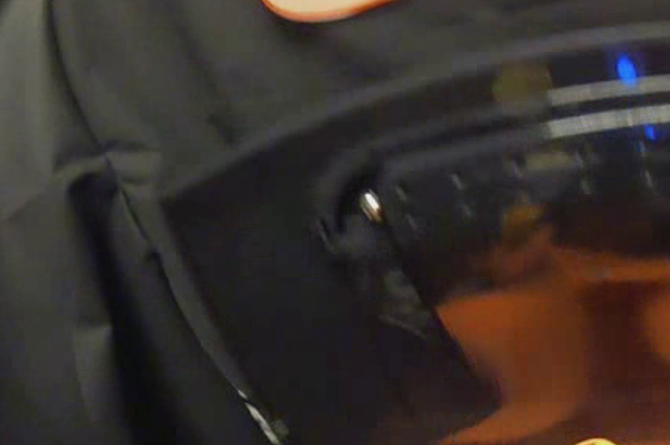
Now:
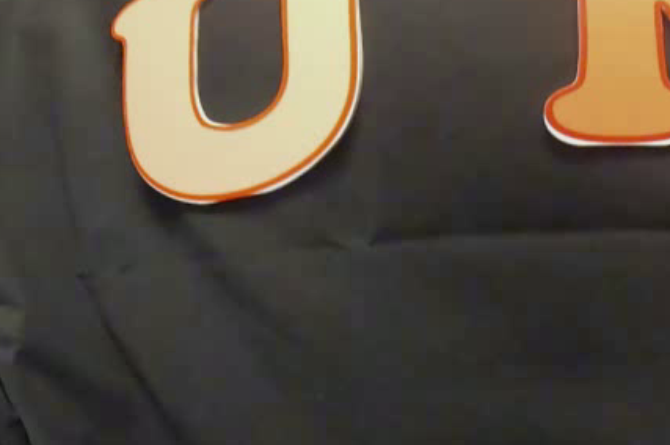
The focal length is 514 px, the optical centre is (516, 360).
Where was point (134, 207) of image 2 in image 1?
[267, 41]
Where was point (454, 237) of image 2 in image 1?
[571, 1]
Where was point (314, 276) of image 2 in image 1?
[455, 47]
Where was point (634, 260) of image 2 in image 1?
out of view
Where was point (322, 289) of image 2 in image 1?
[463, 56]
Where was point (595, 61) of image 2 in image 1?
out of view
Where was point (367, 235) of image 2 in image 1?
[499, 9]
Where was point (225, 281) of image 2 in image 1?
[369, 70]
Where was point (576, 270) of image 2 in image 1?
out of view
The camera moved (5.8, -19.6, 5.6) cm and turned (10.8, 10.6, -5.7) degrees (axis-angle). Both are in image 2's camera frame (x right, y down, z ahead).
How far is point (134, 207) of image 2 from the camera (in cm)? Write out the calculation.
Same point in image 1: (267, 41)
Lens distortion: too large to triangulate
Depth by eye ~ 38.7 cm
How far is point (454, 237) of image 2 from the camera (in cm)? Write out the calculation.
Same point in image 1: (571, 1)
Lens distortion: too large to triangulate
Depth by eye ~ 37.7 cm
